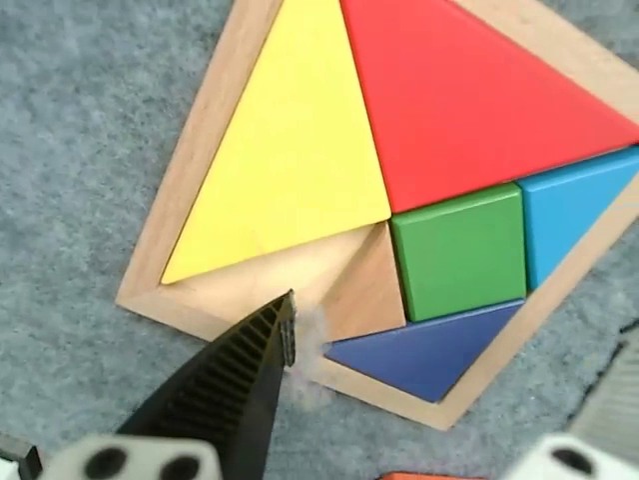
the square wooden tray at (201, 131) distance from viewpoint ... 11.2 cm
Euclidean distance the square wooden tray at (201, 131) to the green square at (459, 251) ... 7.7 cm
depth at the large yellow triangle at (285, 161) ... 11.5 cm
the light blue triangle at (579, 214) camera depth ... 12.5 cm
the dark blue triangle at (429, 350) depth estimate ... 14.3 cm
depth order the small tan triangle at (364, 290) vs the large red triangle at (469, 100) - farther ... the small tan triangle
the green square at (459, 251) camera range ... 12.7 cm
